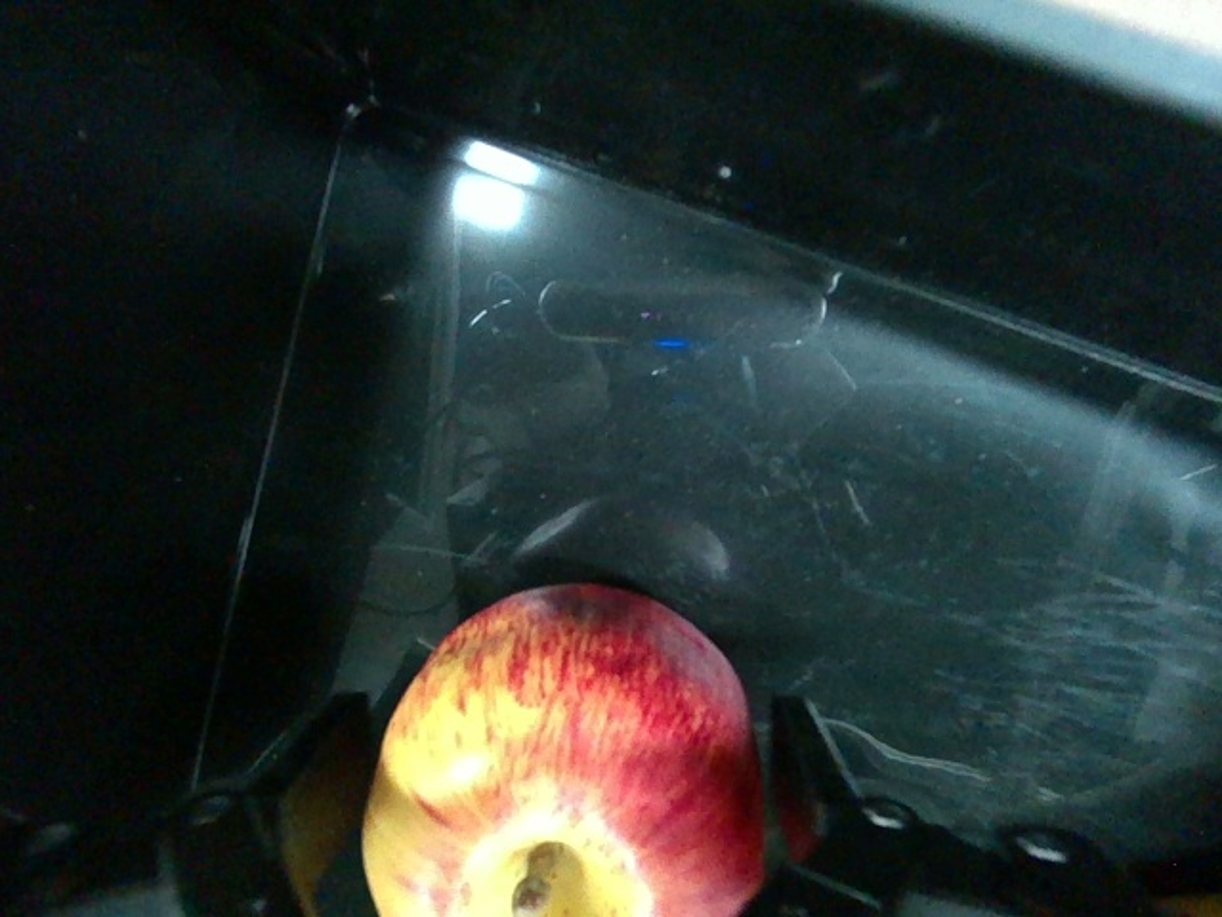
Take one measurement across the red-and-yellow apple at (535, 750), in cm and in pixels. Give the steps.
Real span: about 6.3 cm
Endpoints: (382, 750), (755, 750)
Span in the image = 755 - 382 = 373 px
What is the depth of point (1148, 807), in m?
0.165
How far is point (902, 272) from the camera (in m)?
0.142
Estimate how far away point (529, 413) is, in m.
0.162
